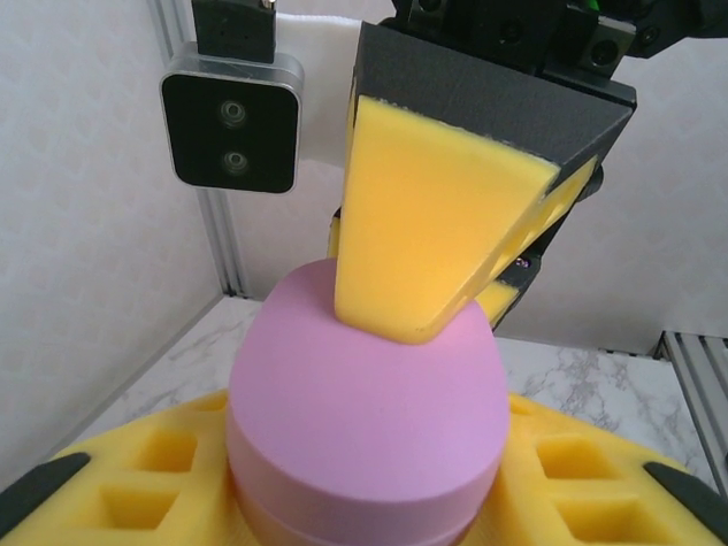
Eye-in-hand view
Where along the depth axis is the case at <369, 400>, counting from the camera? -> 5.7 centimeters
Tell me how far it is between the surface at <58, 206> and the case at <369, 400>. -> 59.6 centimeters
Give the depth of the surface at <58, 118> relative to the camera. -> 50.8 centimeters
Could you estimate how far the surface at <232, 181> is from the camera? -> 15.5 centimeters
